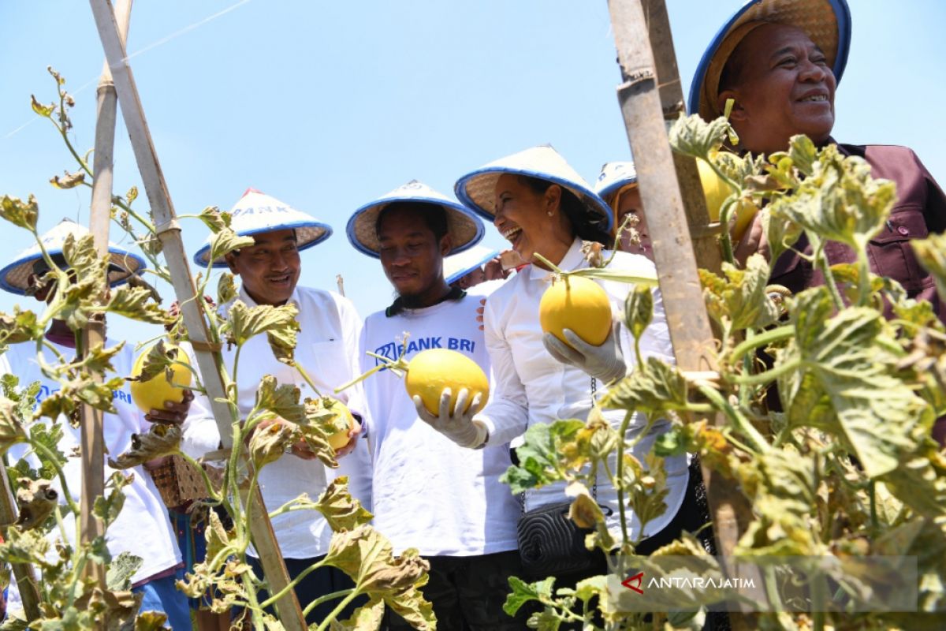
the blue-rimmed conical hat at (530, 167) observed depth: 299.9 cm
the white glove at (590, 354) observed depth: 254.4 cm
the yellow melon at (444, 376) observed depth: 270.5 cm
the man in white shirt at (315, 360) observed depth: 337.6 cm
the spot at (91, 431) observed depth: 198.3 cm
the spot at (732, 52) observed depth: 273.0 cm
